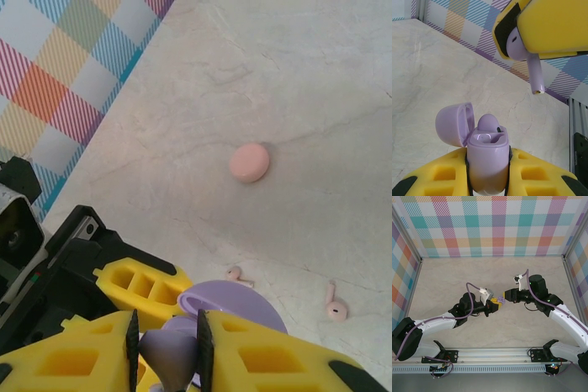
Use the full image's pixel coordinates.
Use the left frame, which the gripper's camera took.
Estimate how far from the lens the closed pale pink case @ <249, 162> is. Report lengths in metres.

around 0.387m

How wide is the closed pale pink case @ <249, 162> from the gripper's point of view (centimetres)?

around 4.9cm

